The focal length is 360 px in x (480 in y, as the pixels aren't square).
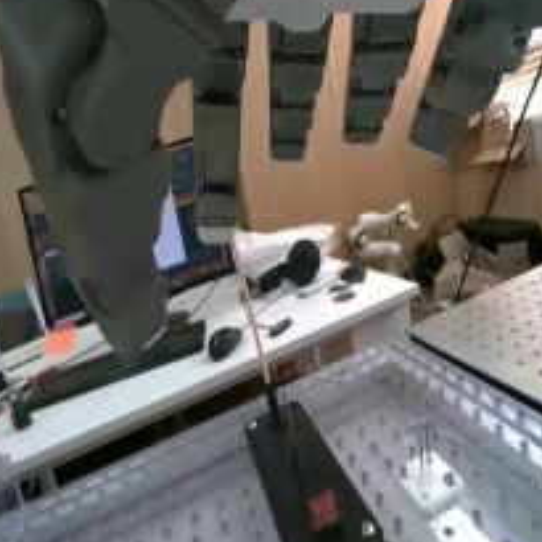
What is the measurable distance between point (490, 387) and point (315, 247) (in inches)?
30.05

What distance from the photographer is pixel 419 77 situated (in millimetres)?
2924

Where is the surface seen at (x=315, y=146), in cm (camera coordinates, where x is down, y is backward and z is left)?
(-69.1, -267.1, -33.2)

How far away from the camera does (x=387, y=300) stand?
0.837 meters

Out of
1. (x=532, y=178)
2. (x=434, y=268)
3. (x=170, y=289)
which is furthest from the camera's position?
(x=434, y=268)

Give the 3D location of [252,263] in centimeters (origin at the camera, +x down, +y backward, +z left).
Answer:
(-1.9, -116.1, 5.8)

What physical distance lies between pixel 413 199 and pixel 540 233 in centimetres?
93.0

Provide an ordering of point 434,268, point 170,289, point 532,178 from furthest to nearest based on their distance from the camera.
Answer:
point 434,268
point 532,178
point 170,289

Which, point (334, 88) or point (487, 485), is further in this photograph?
point (334, 88)

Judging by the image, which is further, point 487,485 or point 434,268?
point 434,268

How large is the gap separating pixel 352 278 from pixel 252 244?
0.330 m

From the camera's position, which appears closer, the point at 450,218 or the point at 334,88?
the point at 334,88

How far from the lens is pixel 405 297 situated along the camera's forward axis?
85.3 cm

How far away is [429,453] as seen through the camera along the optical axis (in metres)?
0.308

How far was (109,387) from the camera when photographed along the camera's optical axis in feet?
2.727

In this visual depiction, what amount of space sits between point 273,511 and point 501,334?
13.20 inches

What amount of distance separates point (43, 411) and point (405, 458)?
0.812 m

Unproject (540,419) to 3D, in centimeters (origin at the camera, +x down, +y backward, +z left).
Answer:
(9.8, -30.9, -23.8)

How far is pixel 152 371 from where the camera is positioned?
2.782 feet

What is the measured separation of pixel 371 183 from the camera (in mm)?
2861

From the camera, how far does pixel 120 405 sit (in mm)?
733

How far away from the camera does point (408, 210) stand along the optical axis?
108.78 inches

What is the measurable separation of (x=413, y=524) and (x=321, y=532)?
0.068 metres
